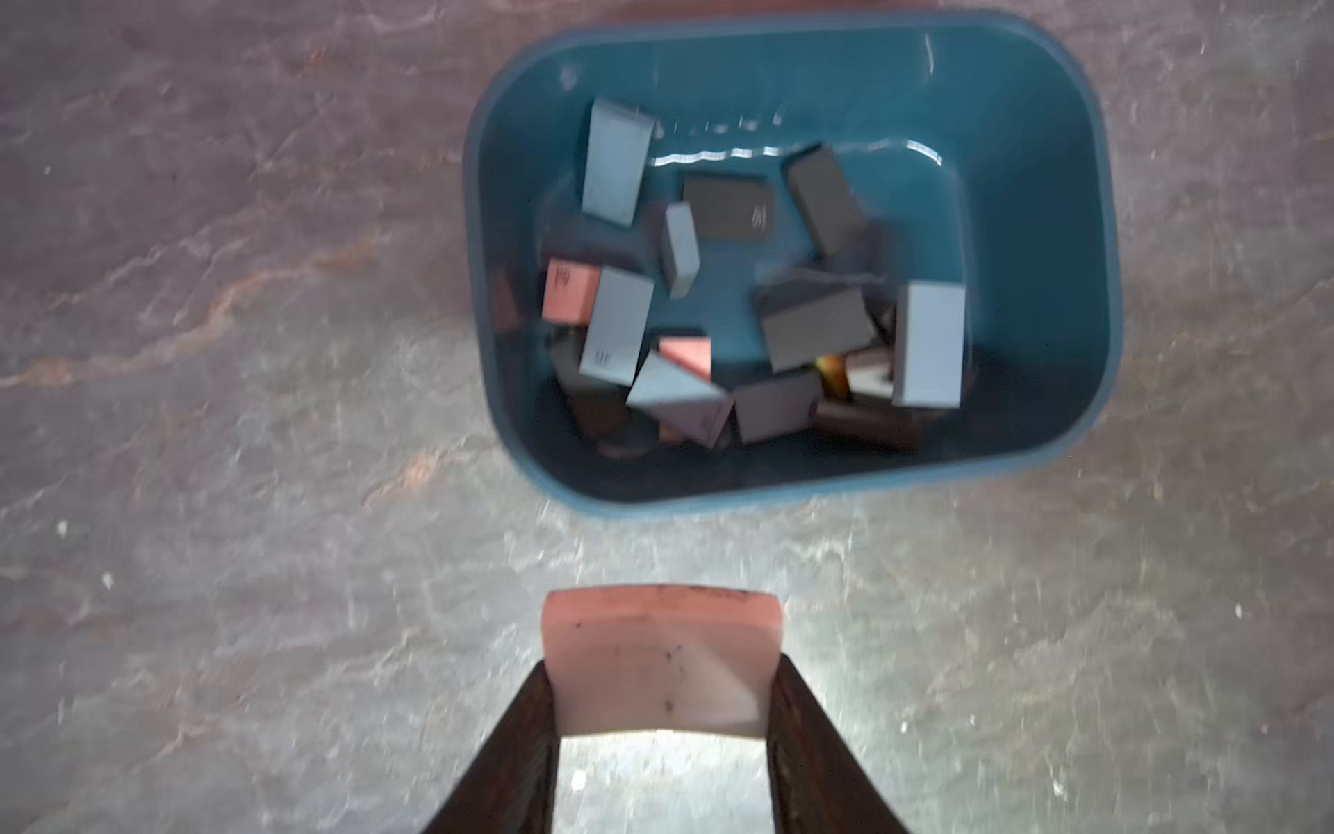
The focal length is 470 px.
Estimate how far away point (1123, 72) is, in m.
0.254
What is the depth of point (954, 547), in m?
0.248
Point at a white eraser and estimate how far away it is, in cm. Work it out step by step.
Location: (928, 337)
Opposite edges: (925, 406), (933, 283)
Size in the image = sqrt((933 - 925)^2 + (406 - 283)^2) = 123 px
Physical size: about 4.6 cm
Depth = focal length * physical size / size in the image = 470 * 4.6 / 123 = 17.6 cm
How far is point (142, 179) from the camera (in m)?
0.213
